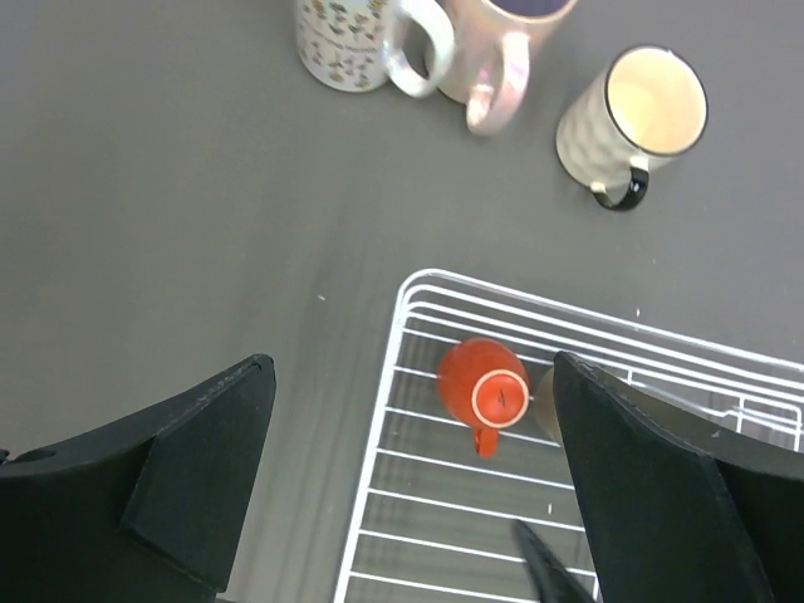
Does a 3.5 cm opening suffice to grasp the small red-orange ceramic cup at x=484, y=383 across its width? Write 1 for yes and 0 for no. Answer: 0
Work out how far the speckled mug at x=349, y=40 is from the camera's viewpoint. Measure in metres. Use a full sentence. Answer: The depth of the speckled mug at x=349, y=40 is 0.339 m.
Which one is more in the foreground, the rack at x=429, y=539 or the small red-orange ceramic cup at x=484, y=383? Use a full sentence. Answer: Of the rack at x=429, y=539 and the small red-orange ceramic cup at x=484, y=383, the shallower in depth is the small red-orange ceramic cup.
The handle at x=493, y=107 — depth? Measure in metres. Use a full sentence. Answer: From the lens, the handle at x=493, y=107 is about 0.348 m away.
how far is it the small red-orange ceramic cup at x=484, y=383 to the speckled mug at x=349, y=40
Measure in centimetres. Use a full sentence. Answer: The actual distance between the small red-orange ceramic cup at x=484, y=383 and the speckled mug at x=349, y=40 is close to 25.2 cm.
